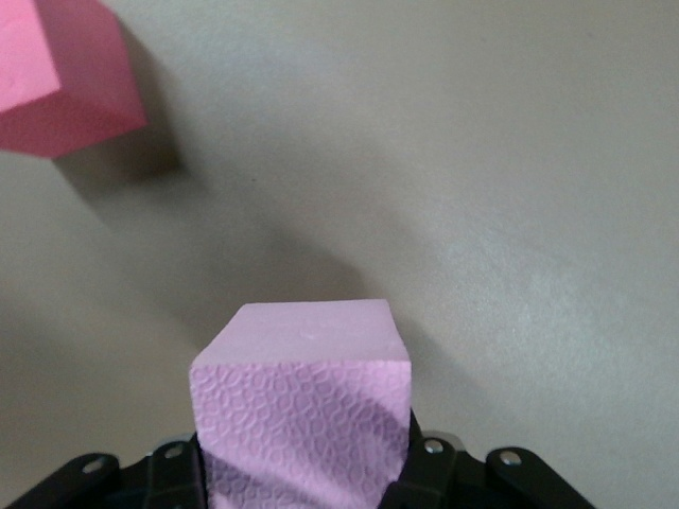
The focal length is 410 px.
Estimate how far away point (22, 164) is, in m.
0.218
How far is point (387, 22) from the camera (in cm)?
19.4
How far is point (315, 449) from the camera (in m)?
0.111
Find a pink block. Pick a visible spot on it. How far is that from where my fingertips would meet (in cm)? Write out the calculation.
Where the fingertips would meet: pixel (314, 405), depth ≈ 16.4 cm
Pink block: pixel (300, 387), depth ≈ 10.8 cm
Ahead = object depth - fingertip depth = 10.8 - 16.4 = -5.6 cm
Right of the fingertips ≈ 0.0 cm
Down from the fingertips ≈ -2.5 cm
Straight-line distance = √(ahead² + right² + down²) = √((-5.6)² + 0.0² + (-2.5)²) = 6.1 cm
